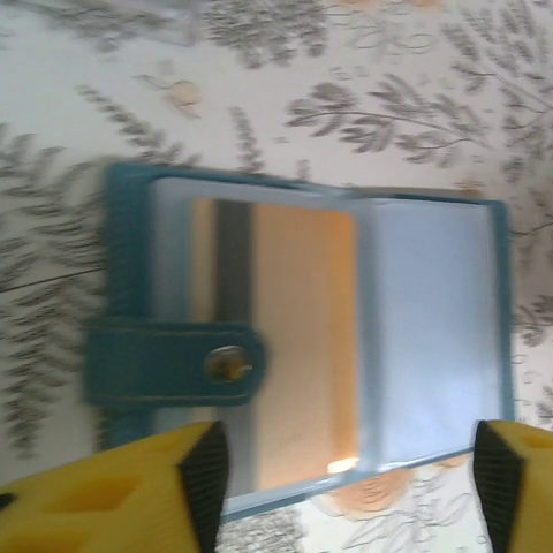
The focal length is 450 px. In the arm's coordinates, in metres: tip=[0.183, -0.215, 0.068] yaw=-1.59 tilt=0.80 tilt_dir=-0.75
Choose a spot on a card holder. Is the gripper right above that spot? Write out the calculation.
Card holder: pixel (331, 322)
Spot straight below the gripper: (260, 409)
Offset right in the picture ≈ 0.024 m
Offset up in the picture ≈ 0.025 m
Picture right, in the arm's axes = (cos(yaw), sin(yaw)) = (cos(-1.59), sin(-1.59)) = (-0.019, -1.000)
Picture up, in the arm's axes = (-sin(yaw), cos(yaw)) = (1.000, -0.019)
Move = offset right * picture right + offset up * picture up = 0.024 * (-0.019, -1.000) + 0.025 * (1.000, -0.019) = (0.025, -0.024) m
Goal = tip + move = (0.183, -0.215) + (0.025, -0.024) = (0.208, -0.239) m
Length of the move = sqrt(0.025^2 + (-0.024)^2) = 0.035 m
Lined up (within 0.02 m)? 0.035 >= 0.02, so no
